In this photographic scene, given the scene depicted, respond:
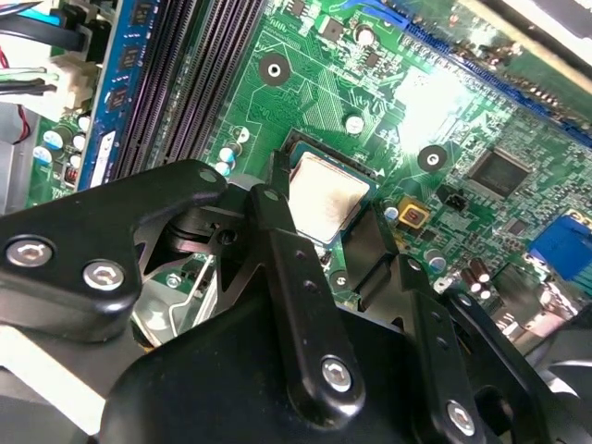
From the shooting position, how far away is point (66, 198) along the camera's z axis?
7.5cm

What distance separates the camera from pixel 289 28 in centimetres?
13.3

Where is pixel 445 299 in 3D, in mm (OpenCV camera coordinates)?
(50, 26, 121)

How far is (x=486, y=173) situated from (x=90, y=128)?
154mm

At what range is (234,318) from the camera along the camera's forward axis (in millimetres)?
71

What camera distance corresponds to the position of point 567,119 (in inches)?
4.69

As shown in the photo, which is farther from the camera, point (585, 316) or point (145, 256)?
point (585, 316)

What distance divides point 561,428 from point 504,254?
0.10 metres

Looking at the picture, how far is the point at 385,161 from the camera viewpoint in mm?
157

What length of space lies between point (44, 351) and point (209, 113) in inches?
4.39

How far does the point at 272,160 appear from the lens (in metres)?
0.14

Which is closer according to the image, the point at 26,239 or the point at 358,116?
the point at 26,239

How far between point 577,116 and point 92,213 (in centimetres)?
12.9

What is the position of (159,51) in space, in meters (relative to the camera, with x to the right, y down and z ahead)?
(-0.050, -0.062, 0.134)

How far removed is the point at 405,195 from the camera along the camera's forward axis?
0.538ft

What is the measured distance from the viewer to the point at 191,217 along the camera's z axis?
0.10 meters

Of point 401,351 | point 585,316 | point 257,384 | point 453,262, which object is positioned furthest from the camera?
point 453,262

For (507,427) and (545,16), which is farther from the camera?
(507,427)

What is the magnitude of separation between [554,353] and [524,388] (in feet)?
0.18

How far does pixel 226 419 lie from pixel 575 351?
13.3 cm

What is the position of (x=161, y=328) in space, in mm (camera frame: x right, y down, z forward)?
(-77, 63, 210)

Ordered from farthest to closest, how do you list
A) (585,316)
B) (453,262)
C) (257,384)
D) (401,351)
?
1. (453,262)
2. (585,316)
3. (401,351)
4. (257,384)

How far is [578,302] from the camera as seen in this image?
0.528 feet
